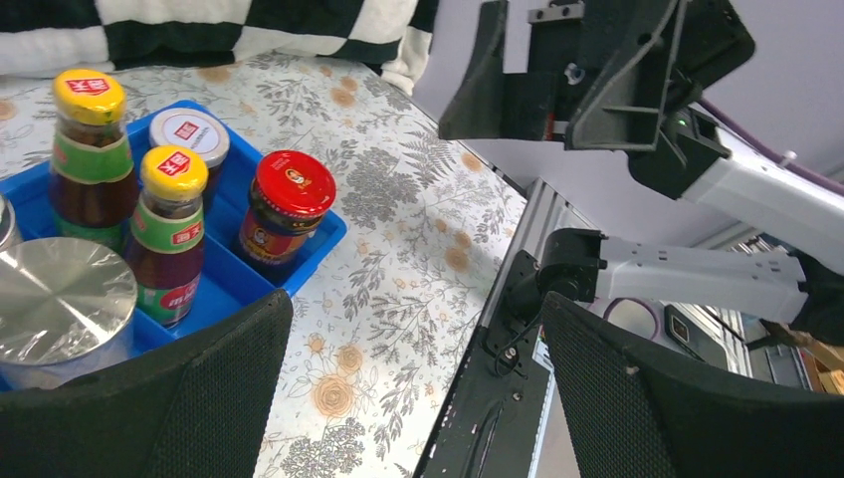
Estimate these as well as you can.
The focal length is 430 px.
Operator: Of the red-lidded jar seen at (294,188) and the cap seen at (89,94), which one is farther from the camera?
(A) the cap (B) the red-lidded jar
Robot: B
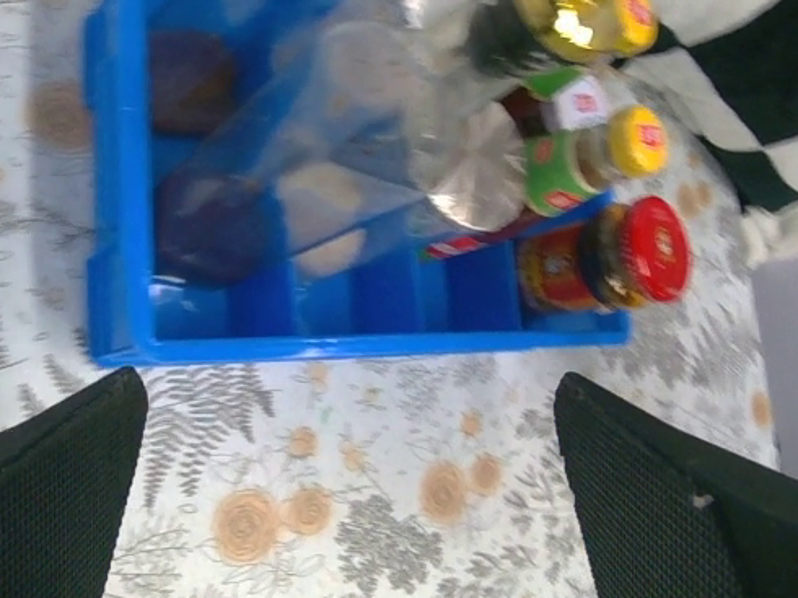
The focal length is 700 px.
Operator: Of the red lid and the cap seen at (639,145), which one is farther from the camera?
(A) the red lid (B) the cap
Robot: A
